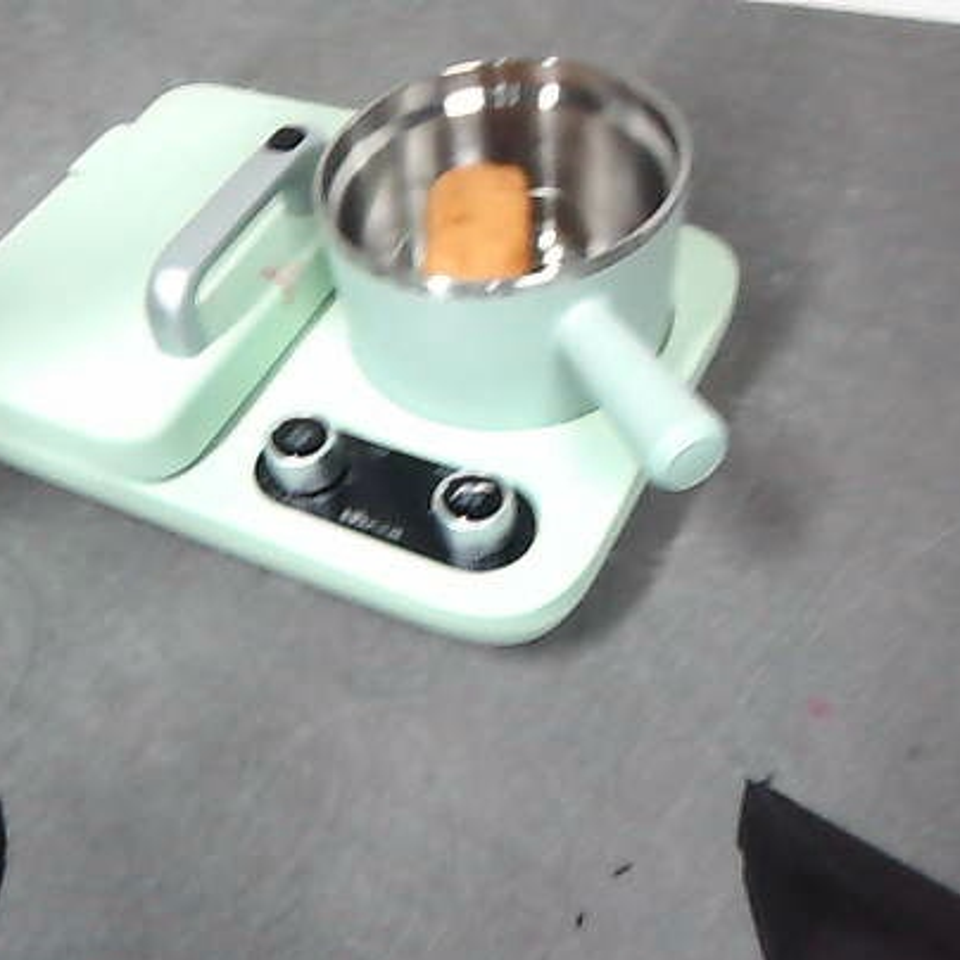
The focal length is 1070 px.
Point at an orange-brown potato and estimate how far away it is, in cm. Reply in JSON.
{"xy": [476, 219], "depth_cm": 43.9}
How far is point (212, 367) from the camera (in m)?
0.487
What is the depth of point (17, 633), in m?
0.522
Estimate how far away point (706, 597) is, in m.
0.477
